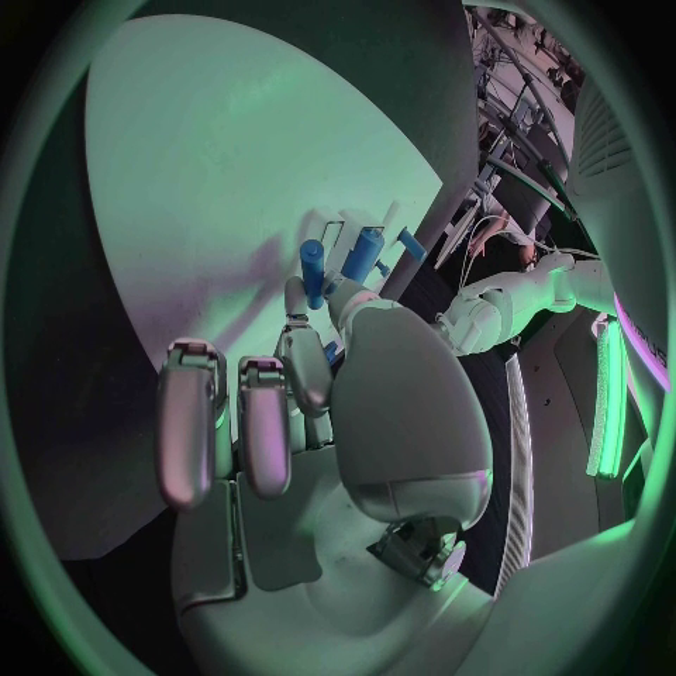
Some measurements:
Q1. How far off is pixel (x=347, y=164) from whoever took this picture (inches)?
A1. 4.1 inches

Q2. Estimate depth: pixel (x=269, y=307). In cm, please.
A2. 14.6 centimeters

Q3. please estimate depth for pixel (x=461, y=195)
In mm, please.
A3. 421 millimeters

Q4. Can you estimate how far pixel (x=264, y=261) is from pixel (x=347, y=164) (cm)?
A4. 7.5 centimeters

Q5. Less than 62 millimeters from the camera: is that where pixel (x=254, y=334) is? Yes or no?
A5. no

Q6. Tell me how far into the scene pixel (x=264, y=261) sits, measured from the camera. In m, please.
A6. 0.111 meters

